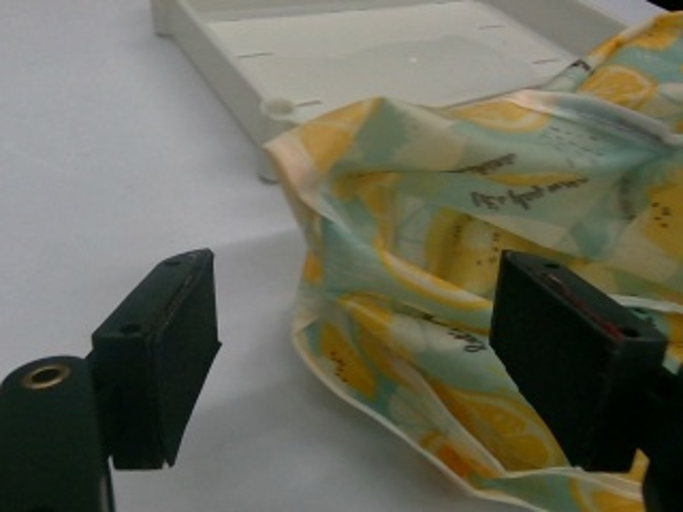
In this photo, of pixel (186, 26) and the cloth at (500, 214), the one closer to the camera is the cloth at (500, 214).
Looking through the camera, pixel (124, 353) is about 6.6 cm away.
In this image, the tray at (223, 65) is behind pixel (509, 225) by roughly 8.9 cm.
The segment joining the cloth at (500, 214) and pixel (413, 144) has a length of 3.9 cm.
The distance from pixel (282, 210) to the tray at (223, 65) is 8.6 cm.
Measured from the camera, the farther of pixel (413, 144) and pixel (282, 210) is pixel (282, 210).
